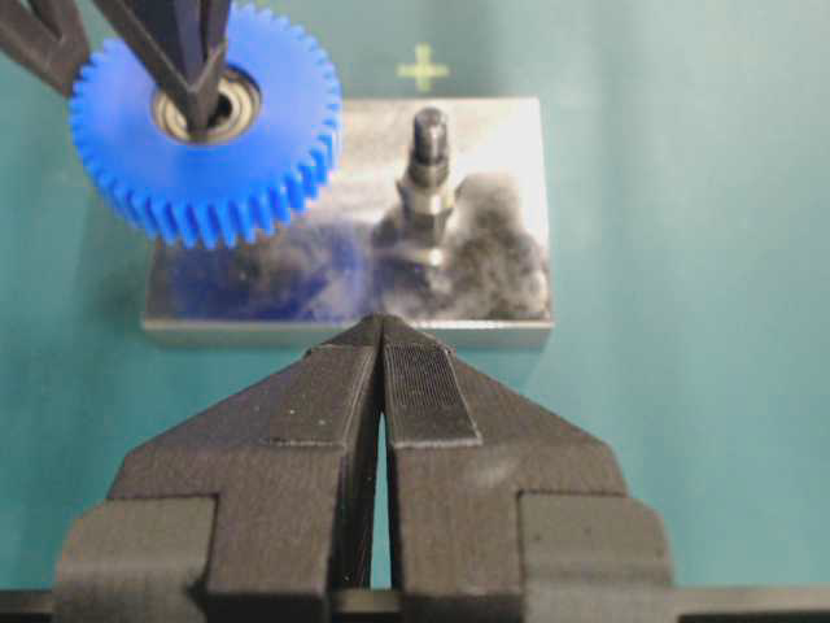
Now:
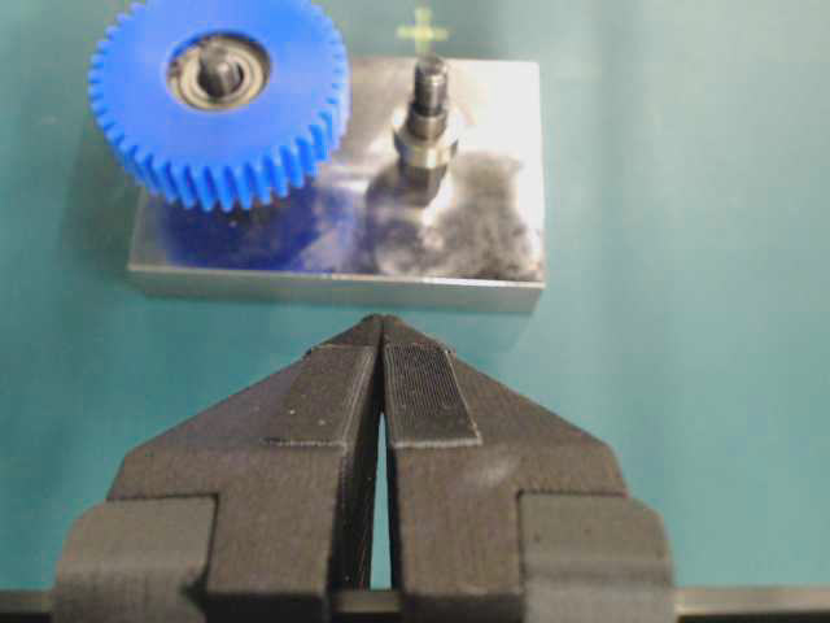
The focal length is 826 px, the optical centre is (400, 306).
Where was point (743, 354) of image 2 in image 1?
[756, 383]
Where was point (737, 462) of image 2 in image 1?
[754, 494]
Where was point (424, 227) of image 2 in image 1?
[431, 271]
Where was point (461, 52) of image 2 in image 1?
[461, 90]
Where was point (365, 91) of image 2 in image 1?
[367, 135]
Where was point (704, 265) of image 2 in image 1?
[714, 294]
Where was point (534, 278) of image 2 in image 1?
[543, 317]
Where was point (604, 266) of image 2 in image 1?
[613, 299]
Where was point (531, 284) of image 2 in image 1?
[539, 324]
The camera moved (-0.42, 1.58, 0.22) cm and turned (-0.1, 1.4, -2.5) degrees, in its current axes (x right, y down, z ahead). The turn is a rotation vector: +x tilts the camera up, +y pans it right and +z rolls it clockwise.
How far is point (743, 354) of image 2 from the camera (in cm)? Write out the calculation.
Same point in image 1: (756, 383)
Lens distortion: small
Without the rotation = (756, 383) rotated by (0.1, -1.4, 2.5) degrees = (729, 396)
Disparity in y = 396 - 354 = 42 px
Pixels from centre = 396 - 306 = 90 px
Depth = (focal length * move down - pixels from centre * move ahead) / disparity = (826 * 1.58 - 90 * 0.22) / 42 = (1305.08 - 19.8) / 42 = 1285.28 / 42 = 30.6 cm
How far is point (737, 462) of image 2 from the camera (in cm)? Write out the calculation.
Same point in image 1: (754, 494)
Lens distortion: small
Without the rotation = (754, 494) rotated by (0.1, -1.4, 2.5) degrees = (722, 505)
Disparity in y = 505 - 462 = 43 px
Pixels from centre = 505 - 306 = 199 px
Depth = (focal length * move down - pixels from centre * move ahead) / disparity = (826 * 1.58 - 199 * 0.22) / 43 = (1305.08 - 43.78) / 43 = 1261.3 / 43 = 29.3 cm
